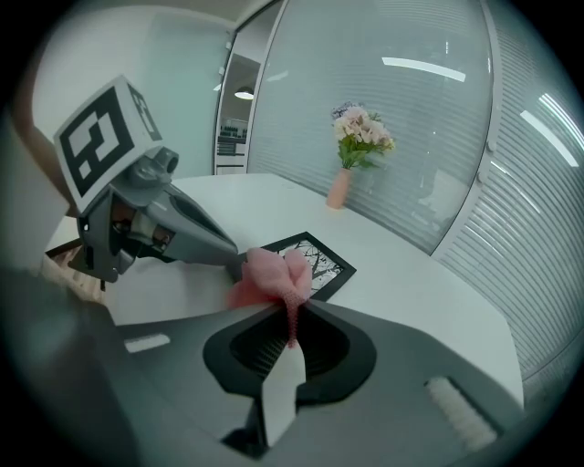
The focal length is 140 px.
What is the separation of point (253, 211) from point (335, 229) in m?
0.192

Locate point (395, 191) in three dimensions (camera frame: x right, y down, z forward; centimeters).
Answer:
(31.7, -12.1, 36.2)

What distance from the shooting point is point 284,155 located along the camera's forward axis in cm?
63.3

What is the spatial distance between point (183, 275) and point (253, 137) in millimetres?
907

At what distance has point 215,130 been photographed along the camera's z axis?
4.073ft

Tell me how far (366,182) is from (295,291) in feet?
1.487

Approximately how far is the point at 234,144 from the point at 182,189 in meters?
1.805

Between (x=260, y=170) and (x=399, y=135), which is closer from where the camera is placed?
(x=399, y=135)

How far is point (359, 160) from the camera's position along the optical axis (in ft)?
1.075

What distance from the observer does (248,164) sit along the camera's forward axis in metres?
0.864

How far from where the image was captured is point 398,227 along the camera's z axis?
15.06 inches

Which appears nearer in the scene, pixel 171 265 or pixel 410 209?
pixel 171 265

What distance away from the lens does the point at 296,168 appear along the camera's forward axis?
0.606 m

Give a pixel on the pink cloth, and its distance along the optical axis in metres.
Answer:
(271, 273), 0.115 metres

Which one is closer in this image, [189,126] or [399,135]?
[399,135]

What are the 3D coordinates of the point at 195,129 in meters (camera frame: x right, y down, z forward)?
(-1.050, -1.086, 1.093)

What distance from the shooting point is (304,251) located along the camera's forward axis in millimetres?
210

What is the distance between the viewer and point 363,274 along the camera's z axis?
206 millimetres
